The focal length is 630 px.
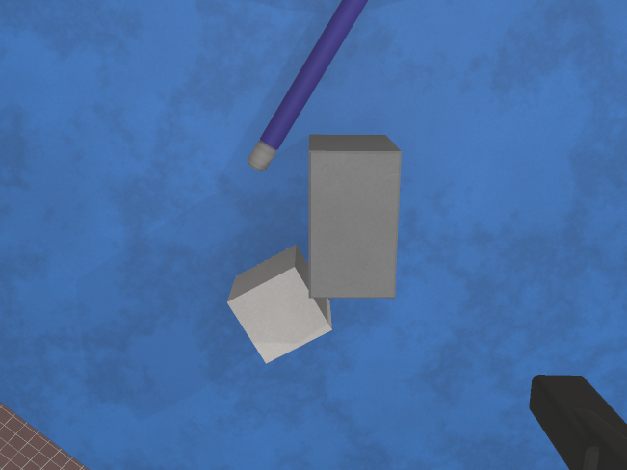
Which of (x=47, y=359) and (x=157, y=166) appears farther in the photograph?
(x=47, y=359)

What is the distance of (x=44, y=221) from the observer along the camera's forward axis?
240 mm

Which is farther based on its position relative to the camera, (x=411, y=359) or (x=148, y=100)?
(x=411, y=359)

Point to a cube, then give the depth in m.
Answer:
[278, 304], 0.220 m

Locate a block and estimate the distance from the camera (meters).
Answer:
[352, 216], 0.195 meters

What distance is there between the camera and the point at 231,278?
0.809 ft

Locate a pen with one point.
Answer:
(310, 74)

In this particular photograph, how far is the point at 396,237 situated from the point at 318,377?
0.088 metres

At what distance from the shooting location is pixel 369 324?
252mm

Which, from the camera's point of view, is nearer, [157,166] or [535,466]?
[157,166]

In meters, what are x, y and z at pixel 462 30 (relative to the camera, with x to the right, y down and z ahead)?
(0.053, -0.072, 0.222)

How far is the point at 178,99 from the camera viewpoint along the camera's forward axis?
0.228 meters

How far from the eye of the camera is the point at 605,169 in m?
0.236

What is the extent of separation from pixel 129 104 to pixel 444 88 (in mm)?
114

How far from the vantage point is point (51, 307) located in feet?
0.819

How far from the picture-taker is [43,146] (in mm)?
232

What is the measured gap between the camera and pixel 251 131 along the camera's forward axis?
0.231m

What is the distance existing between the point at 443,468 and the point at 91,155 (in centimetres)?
19.5

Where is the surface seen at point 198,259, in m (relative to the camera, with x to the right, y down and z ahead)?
(-0.045, 0.010, 0.244)

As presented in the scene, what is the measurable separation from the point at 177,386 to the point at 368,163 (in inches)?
5.18
